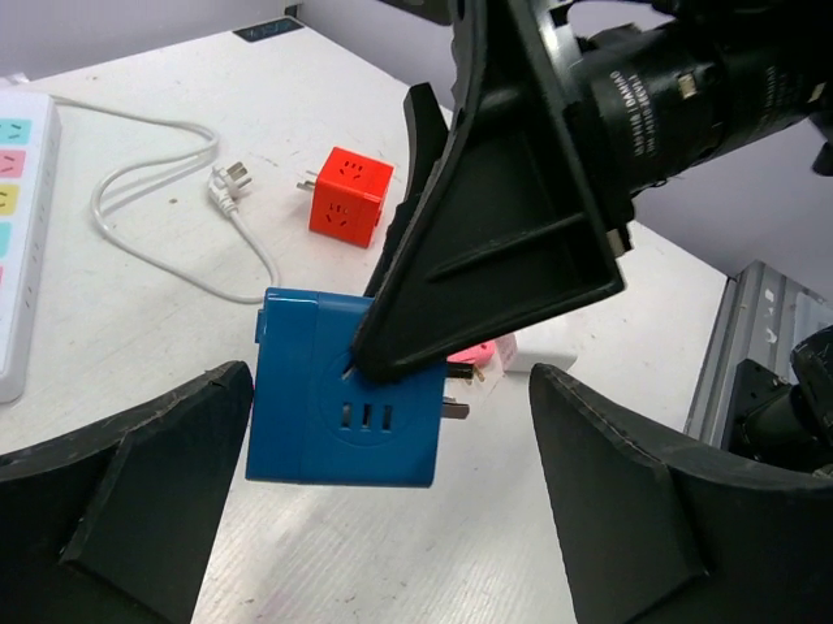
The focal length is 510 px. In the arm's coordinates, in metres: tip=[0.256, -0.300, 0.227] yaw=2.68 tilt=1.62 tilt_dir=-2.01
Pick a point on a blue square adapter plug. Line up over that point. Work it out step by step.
Blue square adapter plug: pixel (333, 428)
Going straight down, the gripper lands at: (386, 378)
Error right in the picture ≈ -0.013 m
Error up in the picture ≈ -0.011 m
Picture right, in the arm's axes = (cos(yaw), sin(yaw)) = (cos(2.68), sin(2.68)) = (-0.895, 0.445)
Picture up, in the arm's axes = (-sin(yaw), cos(yaw)) = (-0.445, -0.895)
Move = error right × picture right + error up × picture up = -0.013 × (-0.895, 0.445) + (-0.011) × (-0.445, -0.895) = (0.017, 0.004) m
Target = tip + move = (0.256, -0.300) + (0.017, 0.004) = (0.273, -0.296) m
Length of the move = √(0.017² + 0.004²) = 0.017 m
Lined up already (within 0.02 m)? 0.017 < 0.02, so yes
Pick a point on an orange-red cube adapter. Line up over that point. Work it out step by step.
Orange-red cube adapter: pixel (352, 185)
Going straight down, the gripper lands at: (386, 378)
Error right in the picture ≈ -0.011 m
Error up in the picture ≈ 0.292 m
Picture right, in the arm's axes = (cos(yaw), sin(yaw)) = (cos(2.68), sin(2.68)) = (-0.895, 0.445)
Picture up, in the arm's axes = (-sin(yaw), cos(yaw)) = (-0.445, -0.895)
Move = error right × picture right + error up × picture up = -0.011 × (-0.895, 0.445) + 0.292 × (-0.445, -0.895) = (-0.120, -0.266) m
Target = tip + move = (0.256, -0.300) + (-0.120, -0.266) = (0.136, -0.566) m
Length of the move = √((-0.120)² + (-0.266)²) = 0.292 m
Lined up already (within 0.02 m)? 0.292 ≥ 0.02, so no
